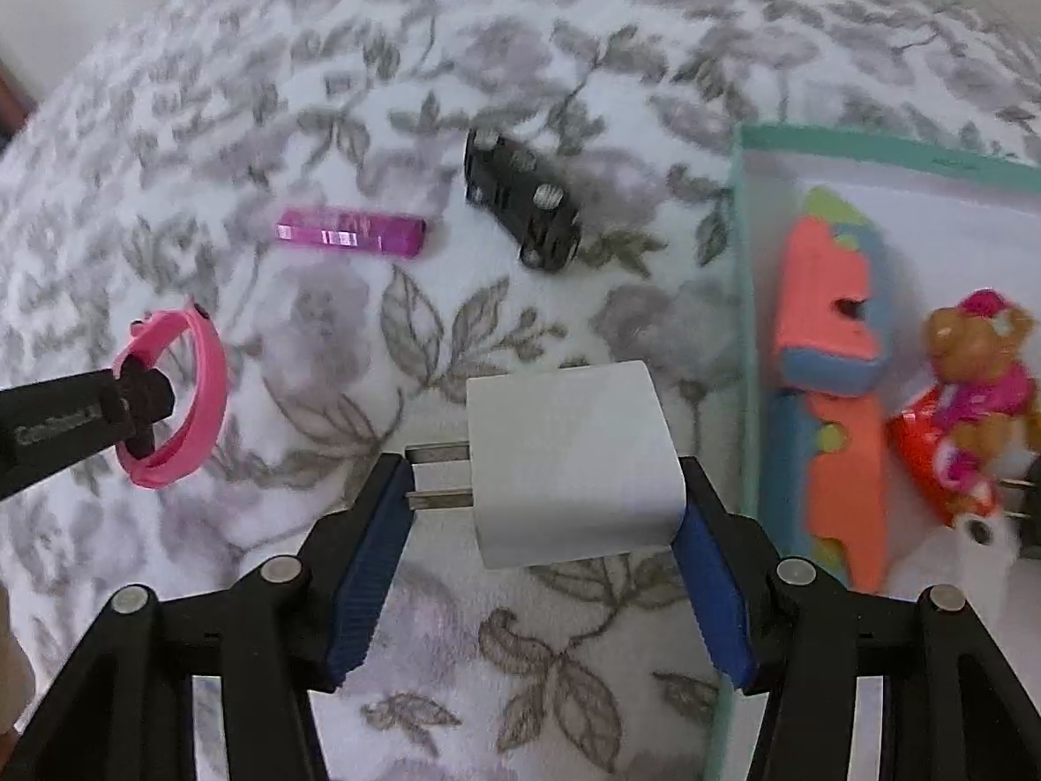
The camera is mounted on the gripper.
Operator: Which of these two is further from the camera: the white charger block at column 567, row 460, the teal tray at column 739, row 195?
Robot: The teal tray is farther.
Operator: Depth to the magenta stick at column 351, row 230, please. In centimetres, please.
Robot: Maybe 23.0 cm.
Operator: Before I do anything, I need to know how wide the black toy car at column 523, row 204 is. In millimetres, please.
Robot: 32 mm, roughly.
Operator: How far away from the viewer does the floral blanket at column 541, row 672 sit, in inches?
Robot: Approximately 5.9 in.
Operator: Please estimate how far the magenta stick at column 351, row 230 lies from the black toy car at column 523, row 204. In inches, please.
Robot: Just about 3.2 in.
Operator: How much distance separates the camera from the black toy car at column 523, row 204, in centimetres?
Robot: Roughly 20.3 cm.
